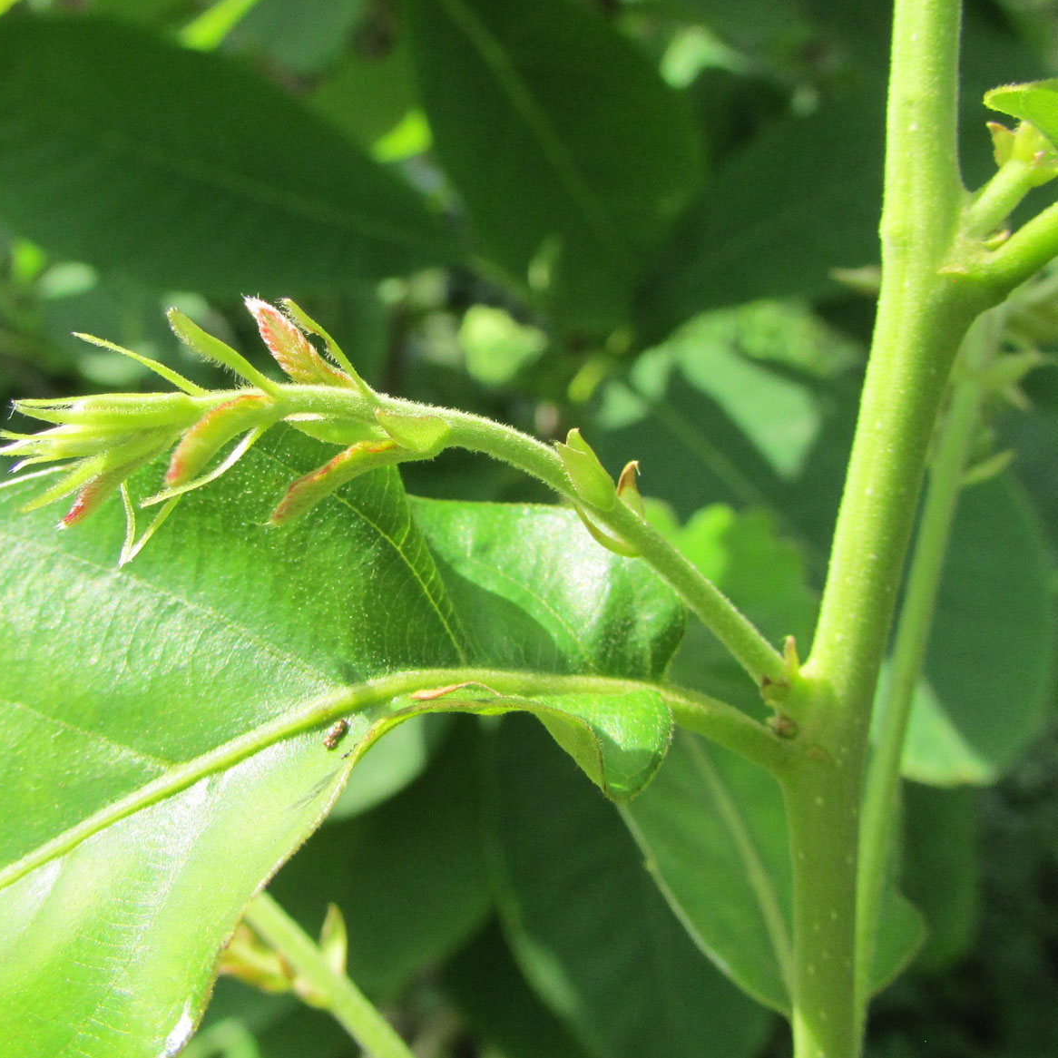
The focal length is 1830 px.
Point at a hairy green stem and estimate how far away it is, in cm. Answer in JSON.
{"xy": [917, 631], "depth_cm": 18.0}
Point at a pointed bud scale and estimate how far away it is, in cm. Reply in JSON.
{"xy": [336, 476], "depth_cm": 14.0}
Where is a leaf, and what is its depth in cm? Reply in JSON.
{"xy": [168, 163], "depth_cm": 32.4}
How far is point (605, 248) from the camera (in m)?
0.351
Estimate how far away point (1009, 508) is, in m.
0.291
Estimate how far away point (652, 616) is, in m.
0.167
